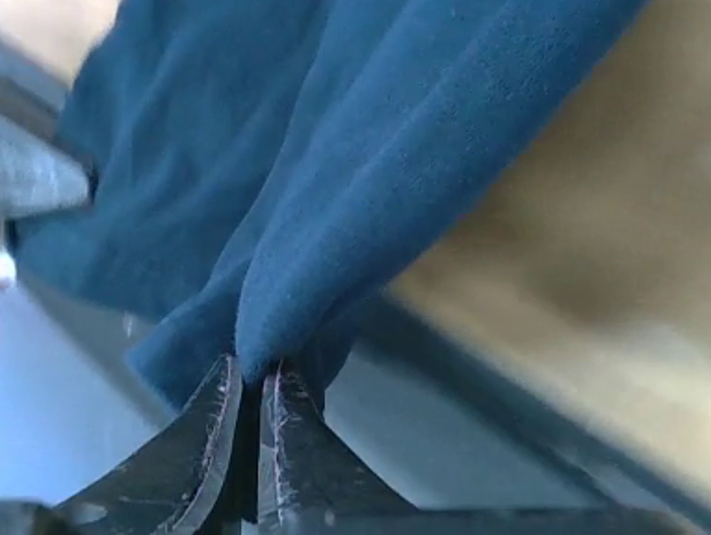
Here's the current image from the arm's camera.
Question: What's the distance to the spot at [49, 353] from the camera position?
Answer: Maybe 44.0 cm.

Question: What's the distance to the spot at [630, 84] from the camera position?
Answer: Maybe 19.4 cm.

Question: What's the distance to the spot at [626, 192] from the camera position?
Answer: Maybe 20.0 cm.

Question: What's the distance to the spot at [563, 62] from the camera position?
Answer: Maybe 17.7 cm.

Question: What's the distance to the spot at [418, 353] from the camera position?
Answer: Maybe 25.3 cm.

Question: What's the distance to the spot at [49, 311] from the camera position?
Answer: Maybe 42.8 cm.

